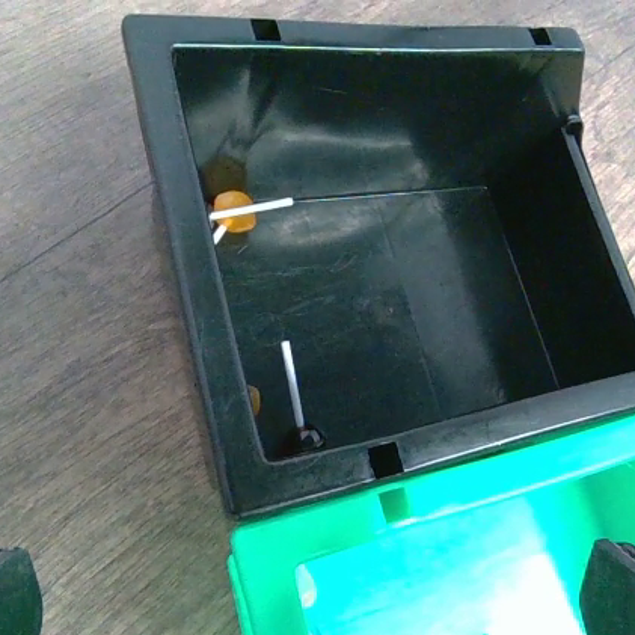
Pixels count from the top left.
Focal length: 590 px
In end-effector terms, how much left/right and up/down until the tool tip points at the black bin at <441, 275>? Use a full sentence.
The alignment correction needed for the black bin at <441, 275> in the gripper's own frame is 2.1 inches right and 0.2 inches up.
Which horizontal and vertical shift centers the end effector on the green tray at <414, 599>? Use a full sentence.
Aligning the claw with the green tray at <414, 599> in the end effector's frame takes 1.4 inches right and 3.3 inches down.
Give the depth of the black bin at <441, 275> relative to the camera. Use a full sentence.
From the viewpoint of this photo, the black bin at <441, 275> is 9.4 inches away.
